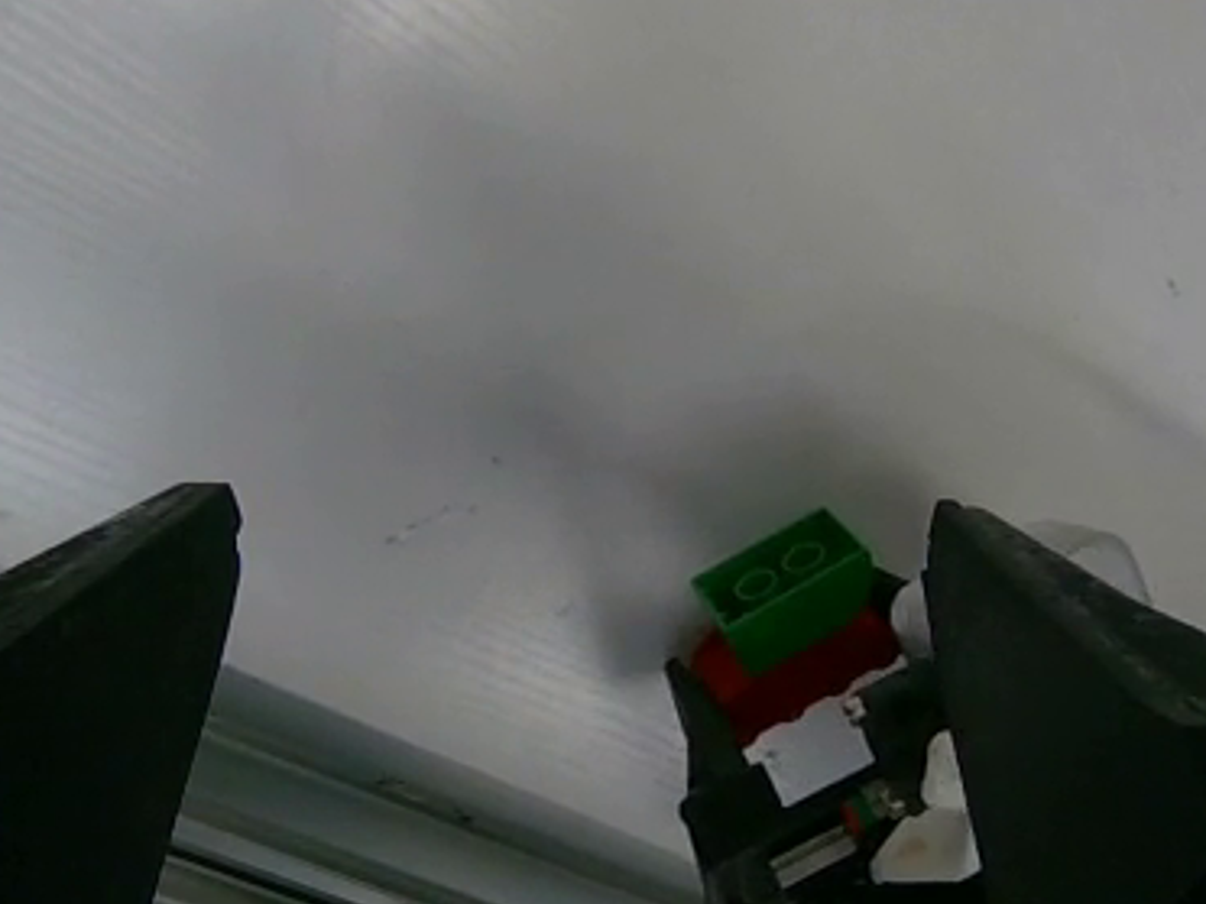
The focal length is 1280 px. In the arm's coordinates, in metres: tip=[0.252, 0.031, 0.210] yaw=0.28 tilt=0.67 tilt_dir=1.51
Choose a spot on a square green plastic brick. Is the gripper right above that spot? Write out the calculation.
Square green plastic brick: at (795, 584)
Spot straight below the gripper: (411, 255)
Offset right in the picture ≈ 0.102 m
Offset up in the picture ≈ -0.093 m
Picture right, in the arm's axes = (cos(yaw), sin(yaw)) = (cos(0.28), sin(0.28)) = (0.961, 0.276)
Picture up, in the arm's axes = (-sin(yaw), cos(yaw)) = (-0.276, 0.961)
Move = offset right × picture right + offset up × picture up = 0.102 × (0.961, 0.276) + (-0.093) × (-0.276, 0.961) = (0.124, -0.061) m
New position = tip + move = (0.252, 0.031) + (0.124, -0.061) = (0.376, -0.030) m
Length of the move = √(0.124² + (-0.061)²) = 0.138 m
Lined up (within 0.02 m)? 0.138 ≥ 0.02, so no
